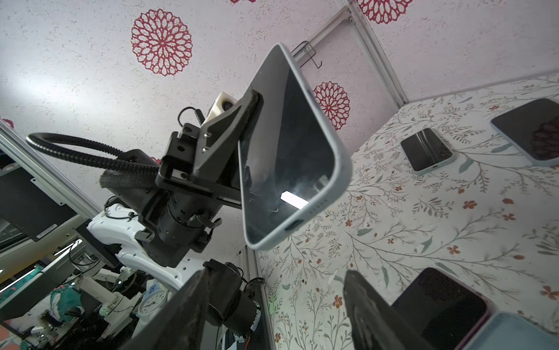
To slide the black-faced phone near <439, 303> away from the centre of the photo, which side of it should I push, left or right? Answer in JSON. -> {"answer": "left"}
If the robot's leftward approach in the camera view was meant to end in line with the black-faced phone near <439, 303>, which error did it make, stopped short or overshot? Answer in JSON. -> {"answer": "overshot"}
